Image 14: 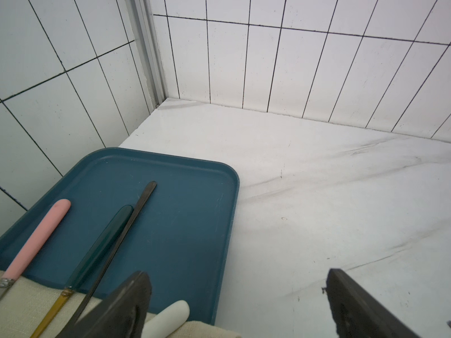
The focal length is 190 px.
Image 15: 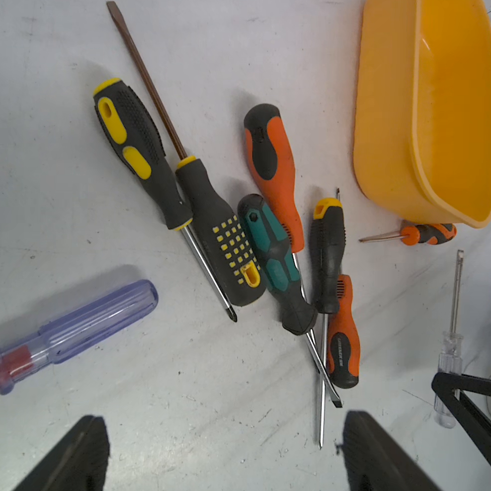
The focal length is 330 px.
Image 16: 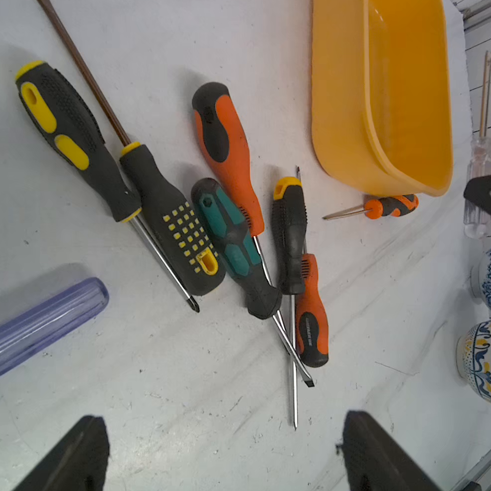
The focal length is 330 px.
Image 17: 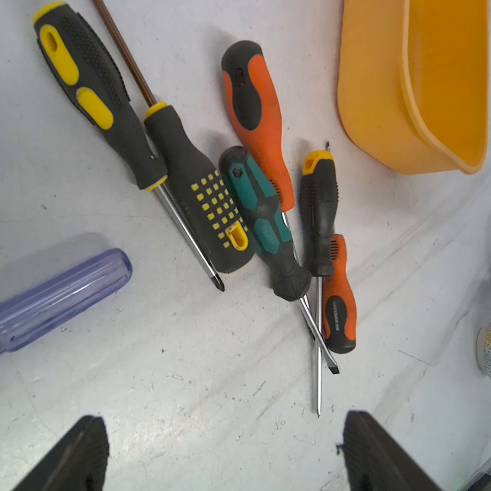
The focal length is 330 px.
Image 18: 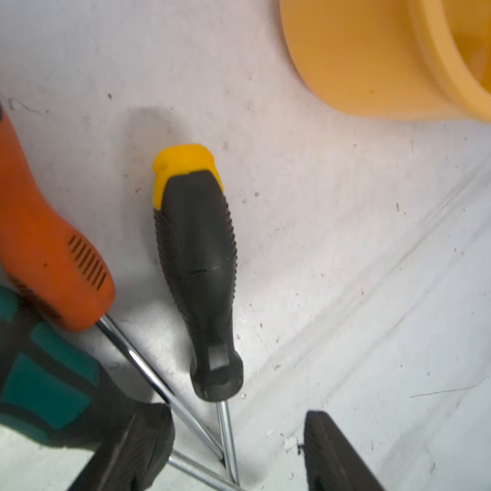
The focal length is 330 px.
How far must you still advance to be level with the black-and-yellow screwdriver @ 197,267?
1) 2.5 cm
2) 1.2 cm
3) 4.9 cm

1)

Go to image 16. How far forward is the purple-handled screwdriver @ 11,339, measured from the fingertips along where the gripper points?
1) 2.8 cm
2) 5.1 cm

2)

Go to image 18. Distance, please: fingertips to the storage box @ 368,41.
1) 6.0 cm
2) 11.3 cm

2)

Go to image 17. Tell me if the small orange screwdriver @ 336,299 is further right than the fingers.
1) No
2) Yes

2)

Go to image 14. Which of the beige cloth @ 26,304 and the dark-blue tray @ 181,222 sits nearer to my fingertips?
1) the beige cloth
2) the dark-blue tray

2)

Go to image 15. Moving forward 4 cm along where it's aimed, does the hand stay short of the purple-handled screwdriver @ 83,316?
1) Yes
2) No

1)

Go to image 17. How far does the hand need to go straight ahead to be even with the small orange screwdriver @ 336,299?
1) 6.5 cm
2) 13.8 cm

2)

